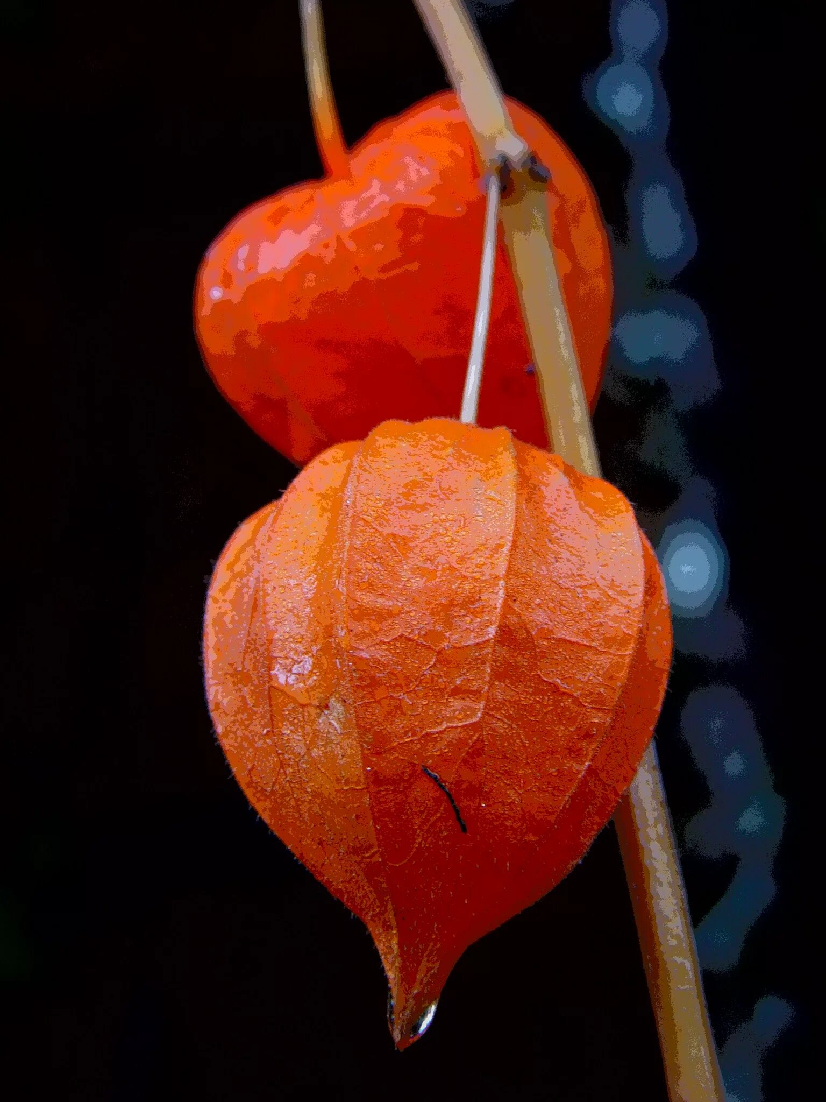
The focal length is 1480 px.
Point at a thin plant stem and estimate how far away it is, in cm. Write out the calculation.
Location: (482, 306)
Endpoints: (468, 423), (497, 174)
Size in the image = sqrt((497 - 468)**2 + (423 - 174)**2) = 251 px
Physical size ~ 2.3 cm
Depth = focal length * physical size / size in the image = 1480 * 2.3 / 251 = 13.6 cm
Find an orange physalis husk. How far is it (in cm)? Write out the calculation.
Location: (439, 679)
Endpoints: (403, 1045), (456, 423)
Size in the image = sqrt((456 - 403)**2 + (1045 - 423)**2) = 624 px
Physical size ~ 5.3 cm
Depth = focal length * physical size / size in the image = 1480 * 5.3 / 624 = 12.6 cm
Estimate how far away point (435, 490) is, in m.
0.127
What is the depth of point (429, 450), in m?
0.130
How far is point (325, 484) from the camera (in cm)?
13.3
